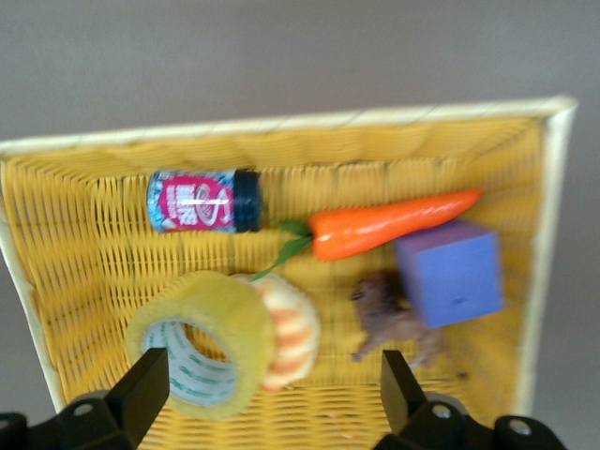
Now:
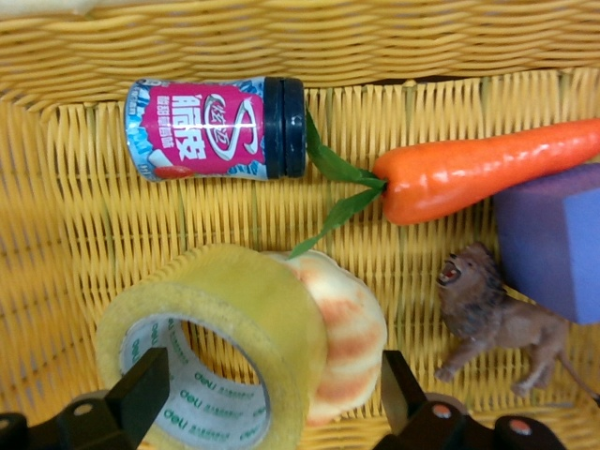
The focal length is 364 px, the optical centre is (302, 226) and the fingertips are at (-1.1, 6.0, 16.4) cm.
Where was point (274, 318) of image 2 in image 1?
[238, 322]
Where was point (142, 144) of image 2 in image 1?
[157, 216]
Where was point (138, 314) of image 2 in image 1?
[154, 318]
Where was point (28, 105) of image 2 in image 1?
[80, 179]
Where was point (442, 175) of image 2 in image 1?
[349, 231]
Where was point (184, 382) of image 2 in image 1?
[182, 360]
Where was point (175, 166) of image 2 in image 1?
[177, 228]
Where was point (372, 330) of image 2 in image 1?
[307, 328]
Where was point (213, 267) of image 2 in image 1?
[201, 290]
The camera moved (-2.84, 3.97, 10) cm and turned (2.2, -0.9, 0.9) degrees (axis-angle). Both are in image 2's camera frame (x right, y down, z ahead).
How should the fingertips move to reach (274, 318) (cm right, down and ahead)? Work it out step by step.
Same point in image 1: (238, 322)
Lens distortion: small
Without the rotation = (238, 322) rotated by (-2.2, 0.9, -0.9) degrees = (245, 338)
Parallax in x = 245 - 274 = -29 px
Pixels from centre = 245 - 302 = -57 px
Depth = (focal length · move right - pixels from centre · move ahead) / parallax = (364 · (-2.84) - (-57) · 10) / (-29) = (-1033.76 - (-570)) / (-29) = -463.76 / (-29) = 16.0 cm
Right of the camera = (x - centre x) · depth / focal length = (274 - 302) · 16.0 / 364 = -1.2 cm
Down from the camera = (y - centre y) · depth / focal length = (318 - 226) · 16.0 / 364 = 4.0 cm
From the fingertips = (right, down, depth) - fingertips = (-1.2, 4.0, 16.0) - (-1.1, 6.0, 16.4) = (-0.1, -2.0, -0.4) cm
Between the fingers? no
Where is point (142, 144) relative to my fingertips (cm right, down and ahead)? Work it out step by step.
Same point in image 1: (157, 216)
Lens distortion: small
Without the rotation = (157, 216) rotated by (-2.2, 0.9, -0.9) degrees = (164, 232)
Parallax in y = 232 - 144 = 88 px
Pixels from centre = 232 - 226 = 6 px
Depth = (focal length · move down - pixels from centre · move ahead) / parallax = (364 · 3.97 - 6 · 10) / 88 = (1445.08 - 60) / 88 = 1385.08 / 88 = 15.7 cm
Right of the camera = (x - centre x) · depth / focal length = (142 - 302) · 15.7 / 364 = -6.9 cm
Down from the camera = (y - centre y) · depth / focal length = (144 - 226) · 15.7 / 364 = -3.5 cm
From the fingertips = (right, down, depth) - fingertips = (-6.9, -3.5, 15.7) - (-1.1, 6.0, 16.4) = (-5.8, -9.5, -0.7) cm
Between the fingers? no
